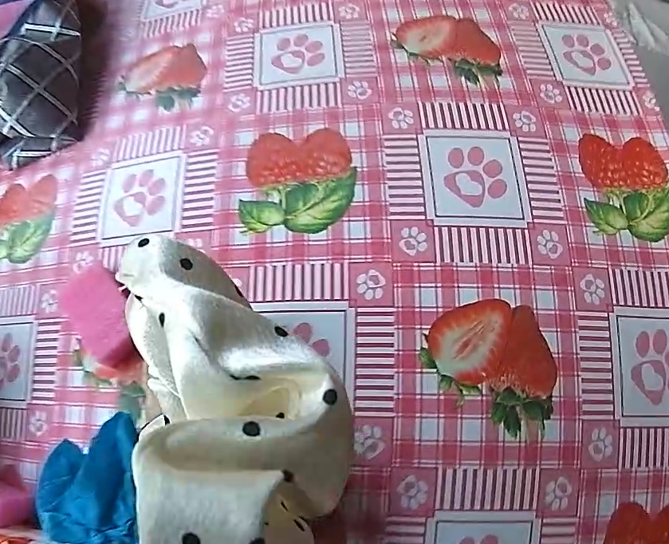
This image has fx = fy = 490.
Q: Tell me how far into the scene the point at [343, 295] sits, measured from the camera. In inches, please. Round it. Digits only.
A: 12
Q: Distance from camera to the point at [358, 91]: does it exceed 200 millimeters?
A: Yes.
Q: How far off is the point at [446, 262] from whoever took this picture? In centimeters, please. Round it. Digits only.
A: 31
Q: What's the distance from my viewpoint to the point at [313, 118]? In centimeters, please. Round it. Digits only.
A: 36
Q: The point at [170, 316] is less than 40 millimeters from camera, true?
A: No.
